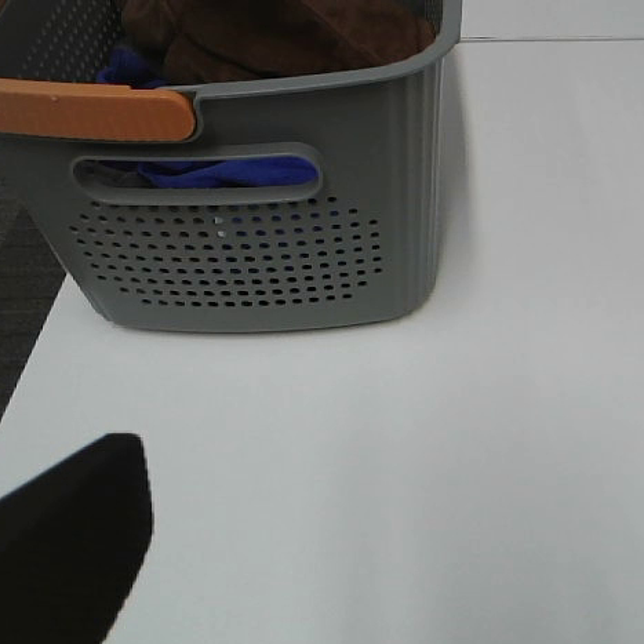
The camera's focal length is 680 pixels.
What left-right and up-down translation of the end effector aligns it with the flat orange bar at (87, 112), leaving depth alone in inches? left 6, up 2
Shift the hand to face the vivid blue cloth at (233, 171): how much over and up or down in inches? left 4, up 0
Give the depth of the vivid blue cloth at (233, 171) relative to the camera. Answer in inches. 14
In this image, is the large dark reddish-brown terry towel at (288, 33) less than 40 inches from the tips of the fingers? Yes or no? Yes.
